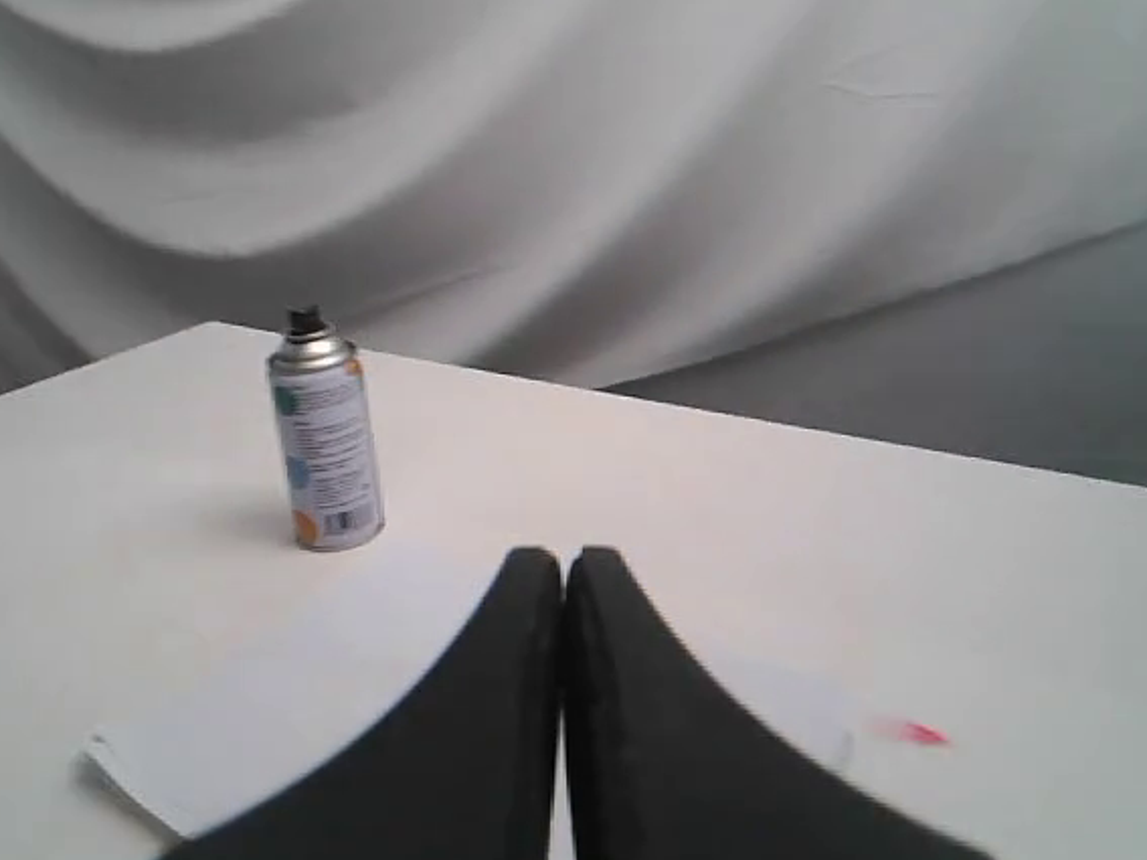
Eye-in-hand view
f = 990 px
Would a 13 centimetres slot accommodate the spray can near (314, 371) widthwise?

yes

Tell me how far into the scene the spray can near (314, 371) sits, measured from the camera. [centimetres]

61.5

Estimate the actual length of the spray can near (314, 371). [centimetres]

15.8

